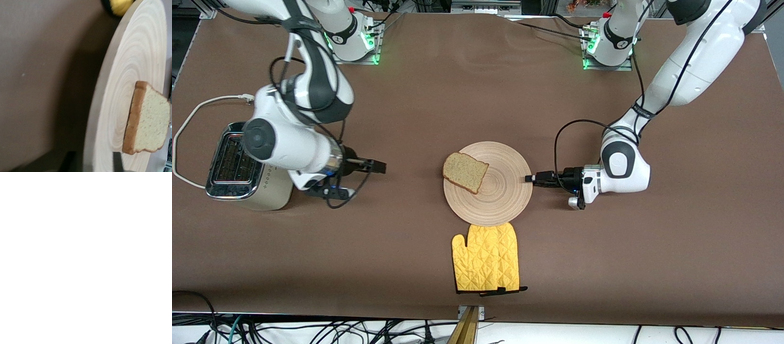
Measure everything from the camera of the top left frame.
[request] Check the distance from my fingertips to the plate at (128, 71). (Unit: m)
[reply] 0.128 meters.
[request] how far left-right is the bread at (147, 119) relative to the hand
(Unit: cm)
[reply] Right: 7.9 centimeters.
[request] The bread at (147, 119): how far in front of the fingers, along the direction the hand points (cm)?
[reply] 14.3 centimeters.
